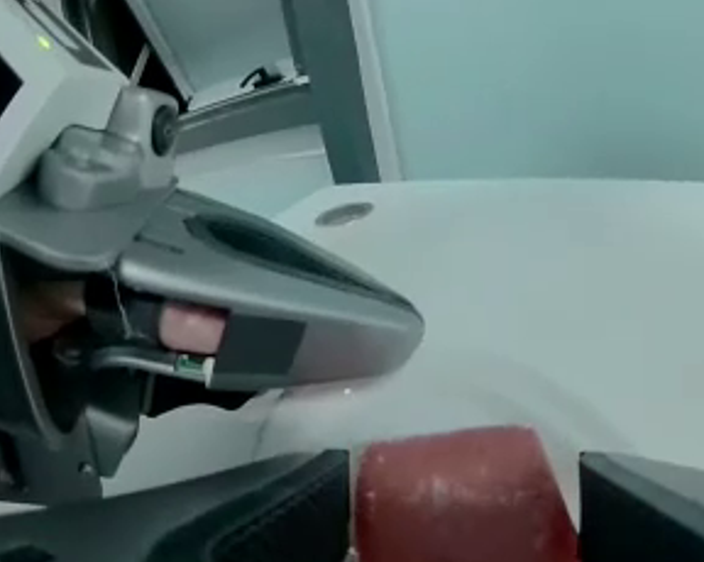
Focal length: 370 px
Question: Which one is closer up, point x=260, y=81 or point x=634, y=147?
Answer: point x=634, y=147

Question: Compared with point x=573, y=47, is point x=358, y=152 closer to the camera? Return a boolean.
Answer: false

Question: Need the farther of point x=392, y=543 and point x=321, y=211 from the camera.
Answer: point x=321, y=211

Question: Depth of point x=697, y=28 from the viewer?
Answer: 39.2 centimetres

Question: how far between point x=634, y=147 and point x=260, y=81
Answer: 109.6 centimetres

